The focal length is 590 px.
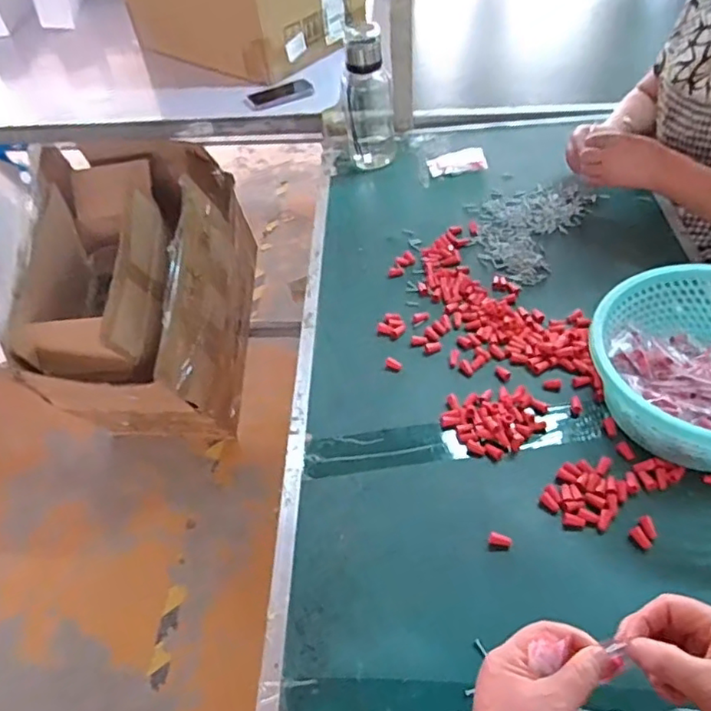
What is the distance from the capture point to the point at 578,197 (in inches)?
41.59

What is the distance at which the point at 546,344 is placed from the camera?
796 mm

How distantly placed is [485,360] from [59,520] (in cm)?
129.5

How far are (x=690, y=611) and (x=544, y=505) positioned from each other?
0.255 metres

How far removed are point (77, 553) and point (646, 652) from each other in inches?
58.03

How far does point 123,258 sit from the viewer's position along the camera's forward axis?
4.402 ft

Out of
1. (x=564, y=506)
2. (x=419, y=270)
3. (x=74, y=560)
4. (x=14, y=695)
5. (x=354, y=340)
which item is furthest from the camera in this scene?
(x=74, y=560)

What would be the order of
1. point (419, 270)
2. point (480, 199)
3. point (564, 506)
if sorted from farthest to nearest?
point (480, 199) → point (419, 270) → point (564, 506)

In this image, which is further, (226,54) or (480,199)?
(226,54)

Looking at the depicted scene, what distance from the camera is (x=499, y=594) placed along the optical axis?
563mm

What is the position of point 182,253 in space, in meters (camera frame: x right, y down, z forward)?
(-0.386, -0.219, 1.380)

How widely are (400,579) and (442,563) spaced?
4.7 cm

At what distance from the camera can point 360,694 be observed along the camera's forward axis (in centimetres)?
51.0

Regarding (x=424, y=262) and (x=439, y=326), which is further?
(x=424, y=262)

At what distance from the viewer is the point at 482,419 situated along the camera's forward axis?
0.716 metres

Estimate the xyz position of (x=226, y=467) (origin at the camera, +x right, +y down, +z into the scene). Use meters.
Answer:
(-0.358, 0.321, 1.634)

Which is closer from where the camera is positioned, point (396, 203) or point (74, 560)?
point (396, 203)

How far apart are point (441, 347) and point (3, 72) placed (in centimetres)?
187.4

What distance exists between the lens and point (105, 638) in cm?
131.5

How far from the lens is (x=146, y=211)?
57.02 inches

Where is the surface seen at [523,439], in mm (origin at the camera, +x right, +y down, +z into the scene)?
(201, 104, 689)

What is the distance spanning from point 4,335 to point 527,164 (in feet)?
3.757

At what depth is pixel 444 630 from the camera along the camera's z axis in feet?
1.781
